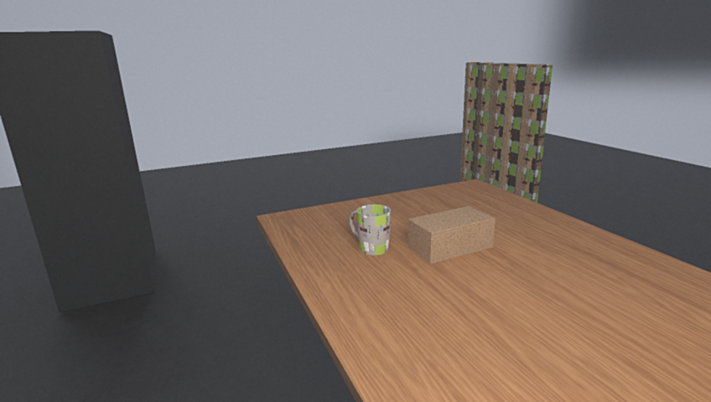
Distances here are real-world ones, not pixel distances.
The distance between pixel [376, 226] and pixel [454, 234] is 0.18 meters.
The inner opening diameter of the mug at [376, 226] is 0.08 meters.
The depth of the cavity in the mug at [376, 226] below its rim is 0.10 meters.
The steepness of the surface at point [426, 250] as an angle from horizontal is 90 deg.
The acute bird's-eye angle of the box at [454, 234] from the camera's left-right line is 25 deg.
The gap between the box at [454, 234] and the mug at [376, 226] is 0.04 meters.
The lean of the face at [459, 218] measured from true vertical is 90 deg.
